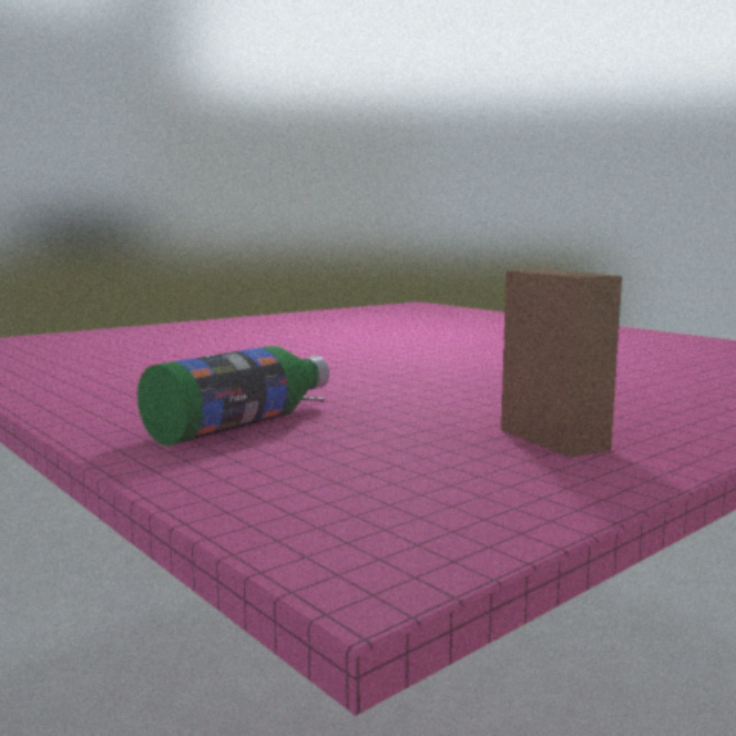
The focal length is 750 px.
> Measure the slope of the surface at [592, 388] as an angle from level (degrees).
90°
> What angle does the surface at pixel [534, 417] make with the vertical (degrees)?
0°
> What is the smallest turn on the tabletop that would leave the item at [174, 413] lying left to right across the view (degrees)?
50°
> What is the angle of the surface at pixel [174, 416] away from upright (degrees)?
0°
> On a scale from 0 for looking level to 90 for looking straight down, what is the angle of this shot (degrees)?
11°
